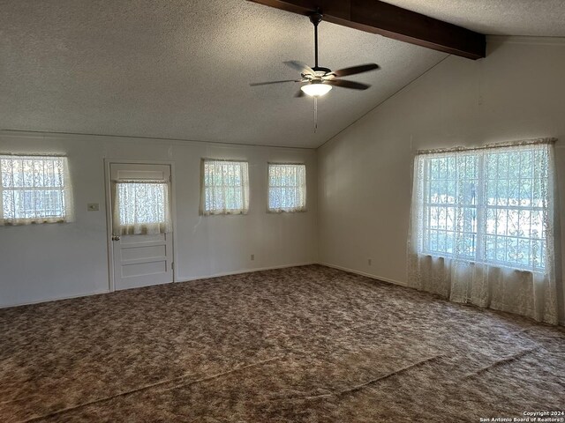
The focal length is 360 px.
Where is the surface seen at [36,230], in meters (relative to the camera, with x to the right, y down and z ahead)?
(-3.39, 0.26, 5.02)

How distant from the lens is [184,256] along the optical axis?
20.1 ft

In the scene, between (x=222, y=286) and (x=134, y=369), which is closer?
(x=134, y=369)

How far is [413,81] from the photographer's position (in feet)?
17.7

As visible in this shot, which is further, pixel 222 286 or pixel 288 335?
pixel 222 286

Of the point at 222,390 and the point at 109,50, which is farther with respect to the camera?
the point at 109,50

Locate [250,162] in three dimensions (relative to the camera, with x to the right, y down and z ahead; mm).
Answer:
(-592, -900, 6676)

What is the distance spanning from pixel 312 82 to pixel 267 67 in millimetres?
1327

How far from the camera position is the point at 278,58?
13.7 feet

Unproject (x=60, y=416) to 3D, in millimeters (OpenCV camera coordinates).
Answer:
(-1476, 1365, 2418)

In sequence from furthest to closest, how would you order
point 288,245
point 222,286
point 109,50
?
point 288,245 > point 222,286 > point 109,50

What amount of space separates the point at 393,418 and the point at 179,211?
4608mm

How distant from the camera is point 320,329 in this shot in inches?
154

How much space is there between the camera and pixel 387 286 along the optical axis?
18.3 feet

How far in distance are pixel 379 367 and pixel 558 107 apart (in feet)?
10.9

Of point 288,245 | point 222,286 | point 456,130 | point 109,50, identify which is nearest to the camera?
point 109,50

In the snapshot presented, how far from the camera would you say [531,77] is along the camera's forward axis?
410 centimetres

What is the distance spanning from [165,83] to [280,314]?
3.09 meters

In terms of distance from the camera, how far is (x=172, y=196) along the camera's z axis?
5.95 m

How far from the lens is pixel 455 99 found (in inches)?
192

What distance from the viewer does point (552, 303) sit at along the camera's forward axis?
12.8ft

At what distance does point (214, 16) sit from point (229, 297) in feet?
11.5

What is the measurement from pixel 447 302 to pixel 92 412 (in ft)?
13.6
